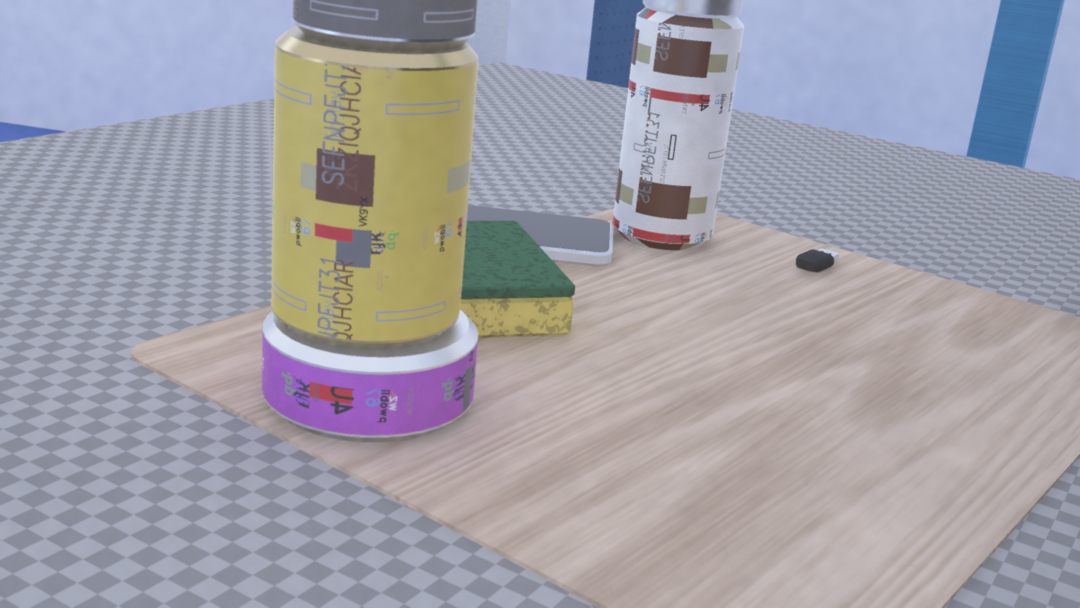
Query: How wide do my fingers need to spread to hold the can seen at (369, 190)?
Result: 7 cm.
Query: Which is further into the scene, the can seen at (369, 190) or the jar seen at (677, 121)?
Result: The jar.
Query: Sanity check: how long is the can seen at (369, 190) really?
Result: 11 cm.
